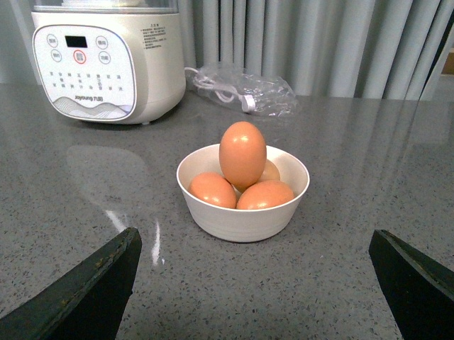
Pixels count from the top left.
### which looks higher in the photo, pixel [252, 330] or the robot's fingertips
The robot's fingertips

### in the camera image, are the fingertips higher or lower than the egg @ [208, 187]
Lower

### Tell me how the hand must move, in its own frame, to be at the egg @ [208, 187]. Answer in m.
0.024 m to the left, 0.062 m down, 0.129 m forward

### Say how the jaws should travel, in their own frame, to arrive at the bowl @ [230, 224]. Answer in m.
0.006 m to the left, 0.075 m down, 0.094 m forward

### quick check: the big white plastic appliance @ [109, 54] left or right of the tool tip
Left

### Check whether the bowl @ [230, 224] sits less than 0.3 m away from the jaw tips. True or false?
True

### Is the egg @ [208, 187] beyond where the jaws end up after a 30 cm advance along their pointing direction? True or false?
False

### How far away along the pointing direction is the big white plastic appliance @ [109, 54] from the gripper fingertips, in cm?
32.5 cm

